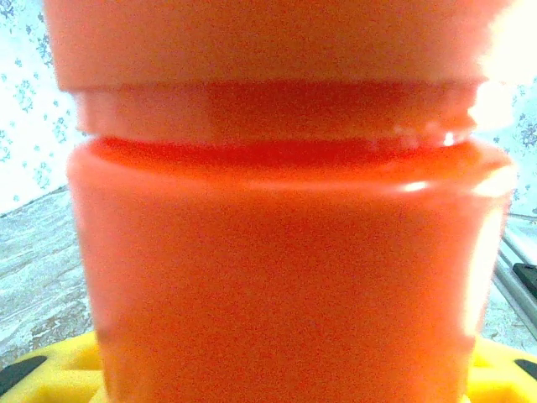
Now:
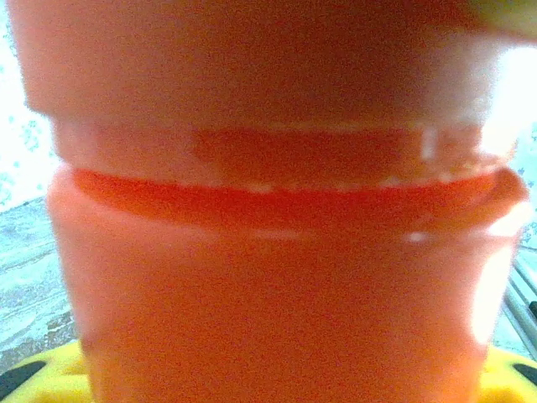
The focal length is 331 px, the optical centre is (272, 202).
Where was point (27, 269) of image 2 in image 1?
[7, 280]
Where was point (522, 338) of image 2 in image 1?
[507, 300]
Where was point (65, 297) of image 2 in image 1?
[48, 303]
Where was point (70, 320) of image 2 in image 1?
[56, 324]
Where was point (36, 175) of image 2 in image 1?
[11, 187]
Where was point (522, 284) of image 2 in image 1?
[505, 249]
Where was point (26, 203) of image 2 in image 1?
[3, 216]
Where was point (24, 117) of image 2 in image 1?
out of view
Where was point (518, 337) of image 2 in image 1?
[504, 299]
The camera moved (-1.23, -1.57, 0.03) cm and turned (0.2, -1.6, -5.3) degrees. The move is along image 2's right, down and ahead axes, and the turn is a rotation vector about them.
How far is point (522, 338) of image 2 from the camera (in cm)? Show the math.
Same point in image 1: (507, 300)
Lens distortion: small
With the camera's turn undone = (507, 300) rotated by (-0.2, 1.6, 5.3) degrees = (511, 325)
Parallax in y = 325 - 338 = -13 px
Pixels from centre = 325 - 202 = 123 px
Depth = (focal length * move down - pixels from centre * move ahead) / parallax = (331 * (-1.57) - 123 * 0.03) / (-13) = (-519.67 - 3.69) / (-13) = -523.36 / (-13) = 40.3 cm
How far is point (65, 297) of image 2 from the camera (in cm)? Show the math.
Same point in image 1: (48, 303)
Lens distortion: small
With the camera's turn undone = (48, 303) rotated by (-0.2, 1.6, 5.3) degrees = (53, 282)
Parallax in y = 282 - 297 = -15 px
Pixels from centre = 282 - 202 = 80 px
Depth = (focal length * move down - pixels from centre * move ahead) / parallax = (331 * (-1.57) - 80 * 0.03) / (-15) = (-519.67 - 2.4) / (-15) = -522.07 / (-15) = 34.8 cm
